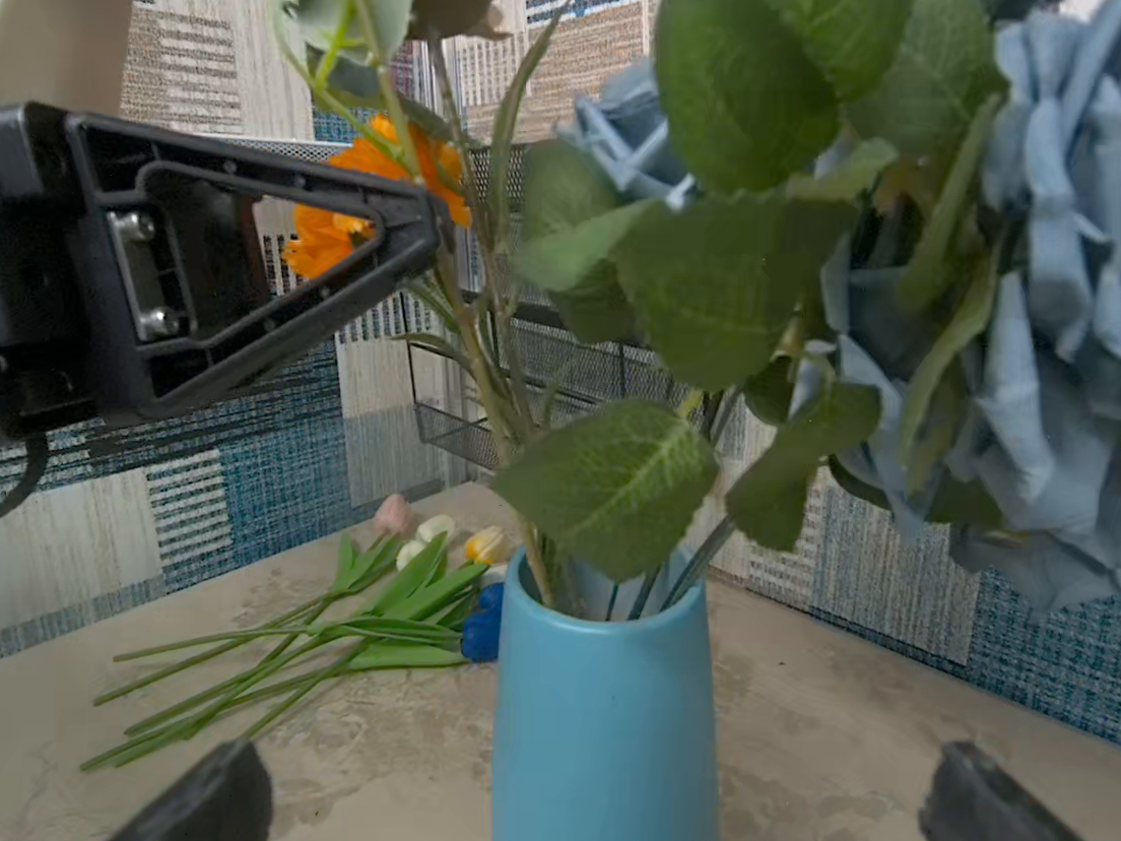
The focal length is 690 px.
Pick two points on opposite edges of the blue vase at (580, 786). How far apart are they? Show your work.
Real size: about 7.8 cm
Endpoints: (493, 786), (716, 786)
Size in pixels = 716 - 493 = 223 px
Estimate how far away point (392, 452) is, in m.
0.892
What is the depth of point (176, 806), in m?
0.078
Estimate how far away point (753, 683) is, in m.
0.520
